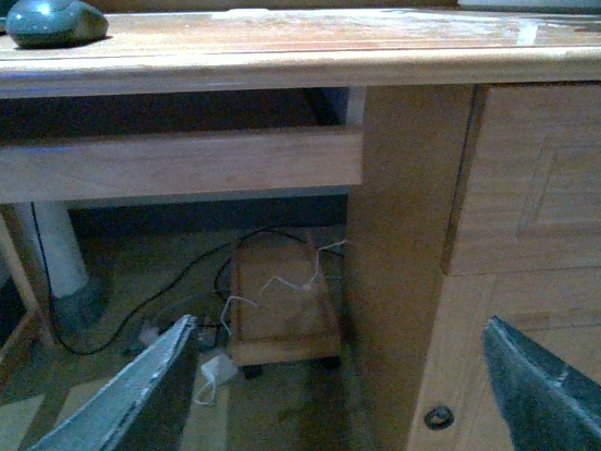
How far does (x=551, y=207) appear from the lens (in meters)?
0.42

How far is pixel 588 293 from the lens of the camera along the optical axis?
48.1cm

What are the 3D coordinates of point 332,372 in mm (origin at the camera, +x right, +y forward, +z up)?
(73, 974, -332)

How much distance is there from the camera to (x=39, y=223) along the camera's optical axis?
963mm

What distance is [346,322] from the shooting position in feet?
3.44

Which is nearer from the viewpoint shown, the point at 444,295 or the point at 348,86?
the point at 348,86

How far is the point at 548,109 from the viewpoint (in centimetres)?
36.7

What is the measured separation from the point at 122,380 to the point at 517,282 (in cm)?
47.2

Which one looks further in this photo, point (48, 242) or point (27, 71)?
point (48, 242)

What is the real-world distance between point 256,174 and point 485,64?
0.20 m

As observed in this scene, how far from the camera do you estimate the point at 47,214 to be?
3.159ft

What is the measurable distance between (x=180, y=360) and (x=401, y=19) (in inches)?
23.53

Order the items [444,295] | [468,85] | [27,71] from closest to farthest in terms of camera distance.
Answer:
1. [27,71]
2. [468,85]
3. [444,295]

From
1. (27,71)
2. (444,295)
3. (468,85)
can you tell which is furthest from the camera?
(444,295)

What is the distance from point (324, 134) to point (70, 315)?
972 mm

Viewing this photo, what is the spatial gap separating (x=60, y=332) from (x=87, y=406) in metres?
1.18

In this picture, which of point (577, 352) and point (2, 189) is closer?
point (2, 189)

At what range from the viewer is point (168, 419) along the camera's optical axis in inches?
3.24

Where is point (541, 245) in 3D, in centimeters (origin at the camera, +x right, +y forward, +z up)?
(24.7, 44.0, -2.1)

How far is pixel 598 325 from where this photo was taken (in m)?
0.51

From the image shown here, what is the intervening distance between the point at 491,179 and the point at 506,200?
3.1 centimetres

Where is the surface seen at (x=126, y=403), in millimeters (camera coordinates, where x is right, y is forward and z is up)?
(-28, 70, -29)

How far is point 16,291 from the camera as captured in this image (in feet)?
3.39
